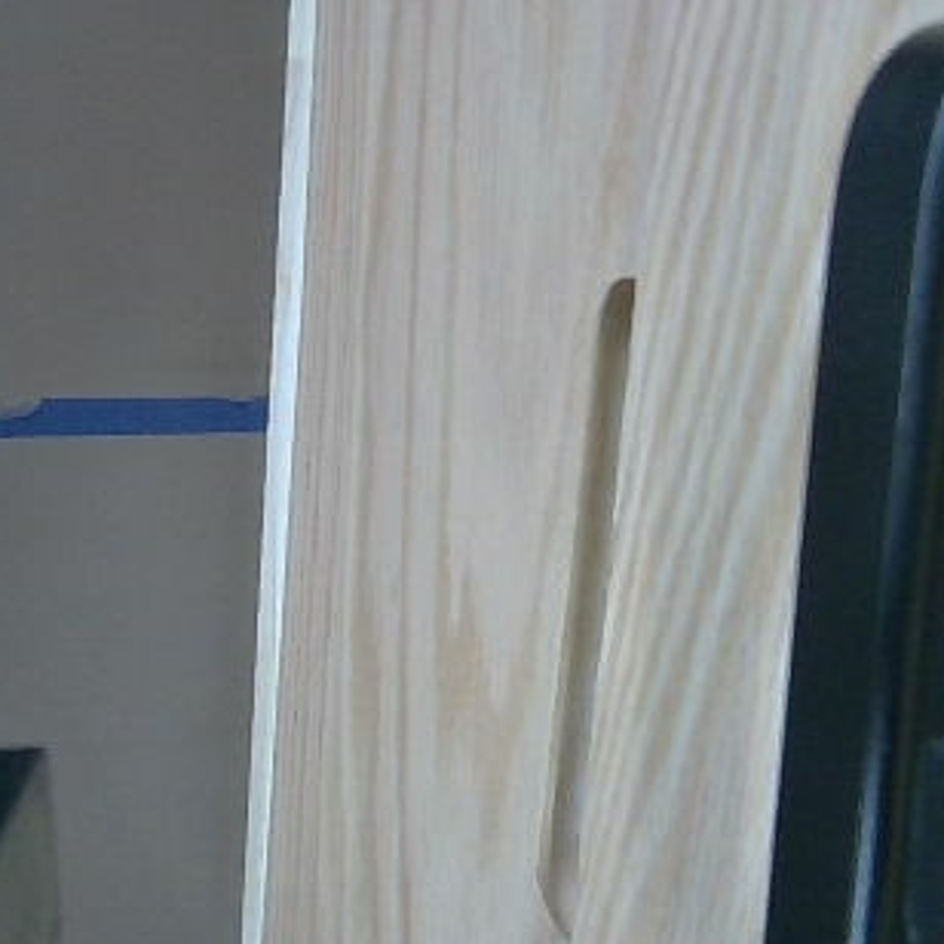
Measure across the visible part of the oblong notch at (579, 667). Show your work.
Physical span ≈ 11.7 cm
Endpoints: (553, 919), (620, 279)
Apparent span = √((620 - 553)² + (919 - 279)²) = 643 px
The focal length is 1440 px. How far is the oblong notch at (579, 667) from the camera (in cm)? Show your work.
Depth = focal length × physical span / apparent span = 1440 × 11.7 / 643 = 26.2 cm
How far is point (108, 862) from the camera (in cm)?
39.0
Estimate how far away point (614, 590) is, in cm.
23.7
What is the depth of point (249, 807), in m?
0.402
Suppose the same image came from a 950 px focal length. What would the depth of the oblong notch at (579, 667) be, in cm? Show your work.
Depth = focal length × physical span / apparent span = 950 × 11.7 / 643 = 17.3 cm
